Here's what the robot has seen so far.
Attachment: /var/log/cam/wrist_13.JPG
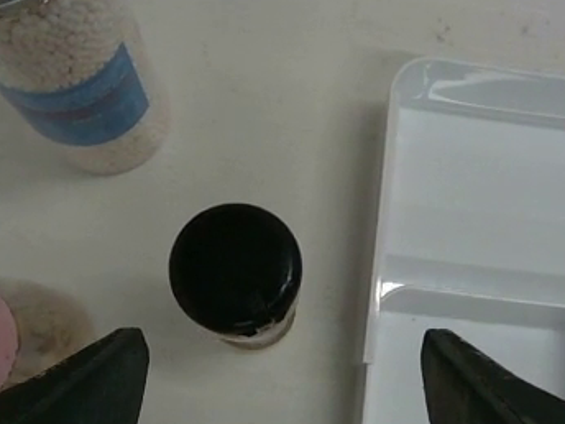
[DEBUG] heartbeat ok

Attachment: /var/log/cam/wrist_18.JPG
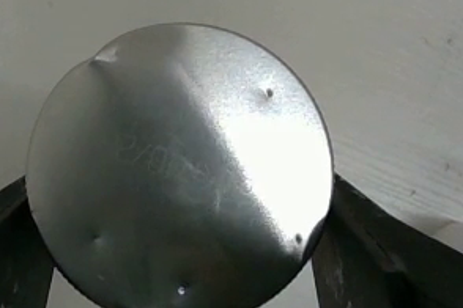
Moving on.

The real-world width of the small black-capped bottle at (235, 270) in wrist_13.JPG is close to 40 millimeters.
